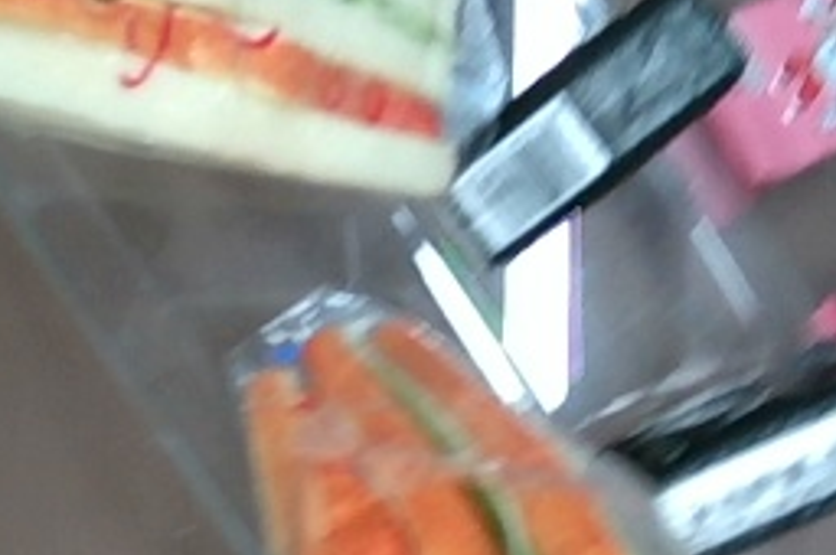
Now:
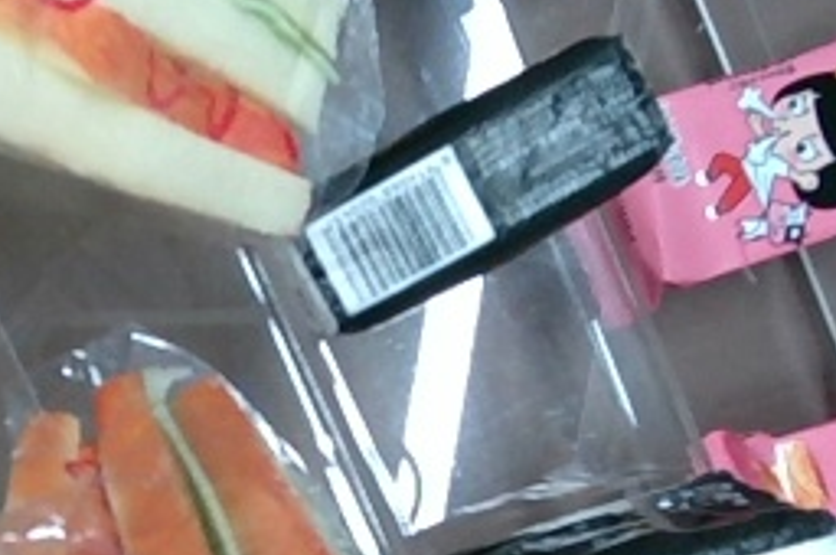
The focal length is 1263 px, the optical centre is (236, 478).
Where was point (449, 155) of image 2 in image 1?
[560, 104]
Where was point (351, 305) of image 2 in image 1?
[495, 243]
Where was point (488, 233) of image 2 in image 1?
[602, 164]
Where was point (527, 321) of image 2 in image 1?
[638, 237]
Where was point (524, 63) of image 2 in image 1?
[609, 13]
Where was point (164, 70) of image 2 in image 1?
[332, 78]
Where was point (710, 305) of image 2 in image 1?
[802, 193]
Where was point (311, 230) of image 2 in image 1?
[456, 186]
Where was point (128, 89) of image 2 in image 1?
[308, 100]
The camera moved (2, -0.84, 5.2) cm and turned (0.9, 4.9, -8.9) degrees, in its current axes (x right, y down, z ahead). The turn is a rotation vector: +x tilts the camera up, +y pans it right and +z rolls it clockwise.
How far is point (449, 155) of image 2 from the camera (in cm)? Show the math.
In image 1: (560, 104)
Lens distortion: small
Without the rotation = (560, 104) rotated by (-0.9, -4.9, 8.9) degrees = (497, 178)
Disparity in x = 497 − 449 = 48 px
Pixels from centre = 497 − 236 = 261 px
Depth = (focal length × move right − pixels from centre × move ahead) / disparity = (1263 × 2 − 261 × 5.2) / 48 = (2526 − 1357.2) / 48 = 1168.8 / 48 = 24.3 cm
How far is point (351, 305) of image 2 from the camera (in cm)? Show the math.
In image 1: (495, 243)
Lens distortion: small
Without the rotation = (495, 243) rotated by (-0.9, -4.9, 8.9) degrees = (415, 301)
Disparity in x = 415 − 351 = 64 px
Pixels from centre = 415 − 236 = 179 px
Depth = (focal length × move right − pixels from centre × move ahead) / disparity = (1263 × 2 − 179 × 5.2) / 64 = (2526 − 930.8) / 64 = 1595.2 / 64 = 24.9 cm
